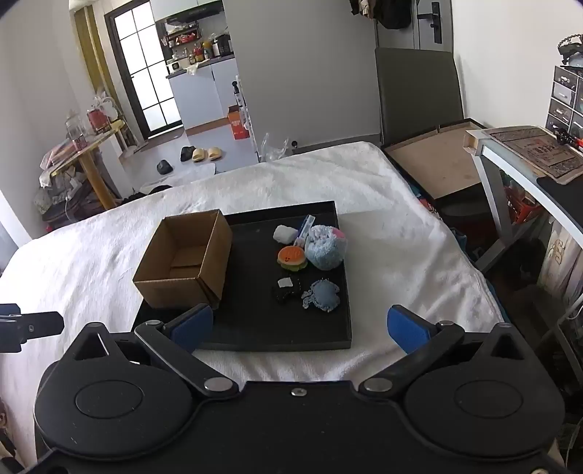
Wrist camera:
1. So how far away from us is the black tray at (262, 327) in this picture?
40.9 cm
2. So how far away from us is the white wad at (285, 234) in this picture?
52.5 cm
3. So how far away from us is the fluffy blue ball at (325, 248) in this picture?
42.9 cm
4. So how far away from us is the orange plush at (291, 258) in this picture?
47.6 cm
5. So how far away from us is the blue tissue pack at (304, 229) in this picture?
49.7 cm
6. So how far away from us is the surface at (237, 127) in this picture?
201.9 cm
